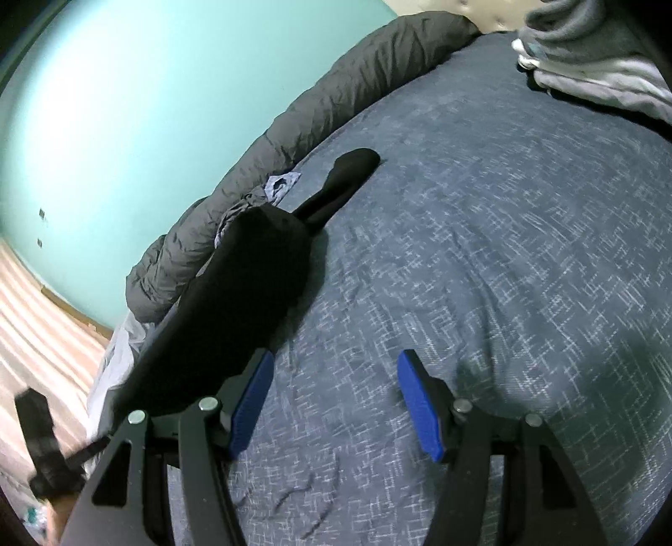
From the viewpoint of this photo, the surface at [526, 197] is 16.3 cm away.
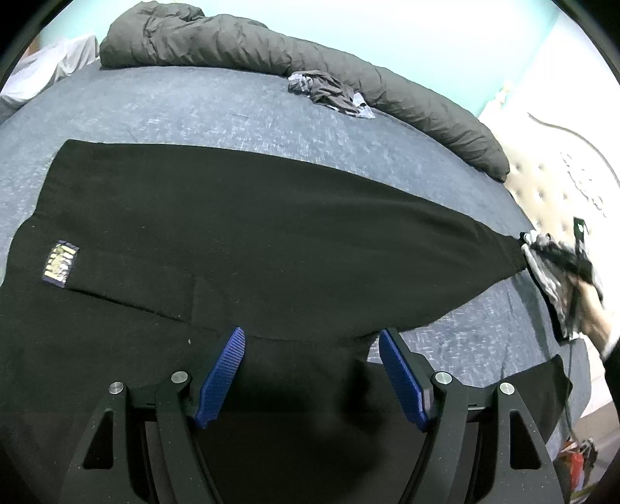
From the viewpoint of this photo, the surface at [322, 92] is 47.3 cm away.
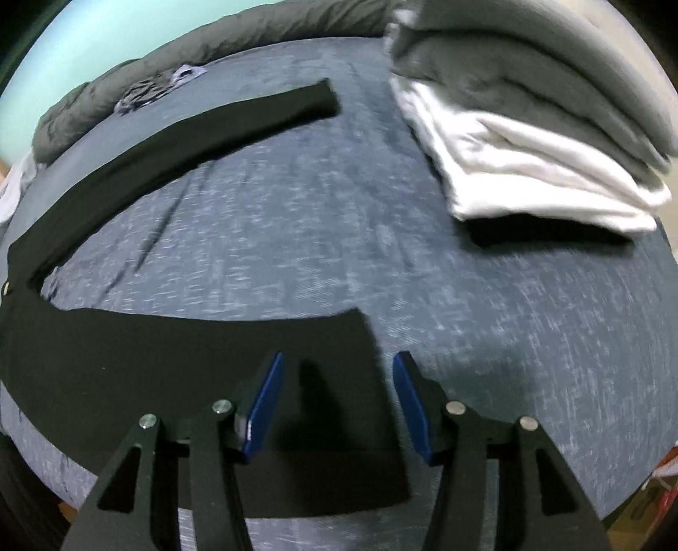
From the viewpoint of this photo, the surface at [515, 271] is 15.9 cm away.
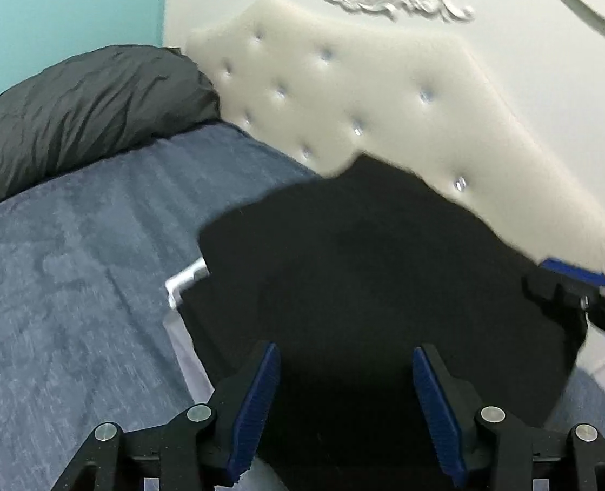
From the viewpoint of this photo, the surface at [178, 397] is 33.3 cm away.
